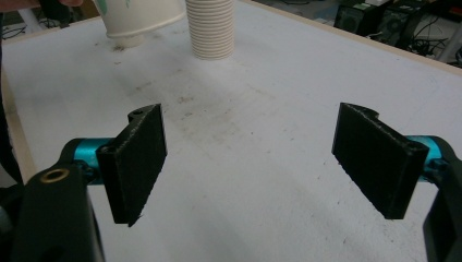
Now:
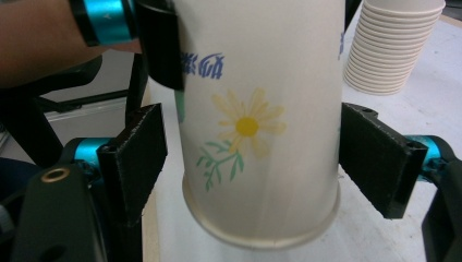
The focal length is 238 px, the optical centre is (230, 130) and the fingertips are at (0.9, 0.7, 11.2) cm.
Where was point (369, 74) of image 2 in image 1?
[204, 45]
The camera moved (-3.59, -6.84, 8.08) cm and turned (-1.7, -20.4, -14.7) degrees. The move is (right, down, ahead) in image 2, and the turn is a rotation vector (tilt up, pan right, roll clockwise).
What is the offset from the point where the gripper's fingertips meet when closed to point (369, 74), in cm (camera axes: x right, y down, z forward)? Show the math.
Match in image 1: (204, 45)
Lens distortion: small
With the camera's turn undone = (204, 45) rotated by (1.7, 20.4, 14.7) degrees = (314, 40)
Shift in x = 314 − 369 = -55 px
Pixels from centre = 314 − 230 = 84 px
Depth = (focal length × move right − pixels from centre × move ahead) / shift = (238 × (-3.59) − 84 × 8.08) / (-55) = (-854.42 − 678.72) / (-55) = -1533.14 / (-55) = 27.9 cm
Right of the camera ≈ 16.5 cm
Down from the camera ≈ -6.6 cm
From the fingertips = (right, down, depth) − fingertips = (16.5, -6.6, 27.9) − (0.9, 0.7, 11.2) = (15.6, -7.3, 16.7) cm
Would closing now pinch that exact spot? no
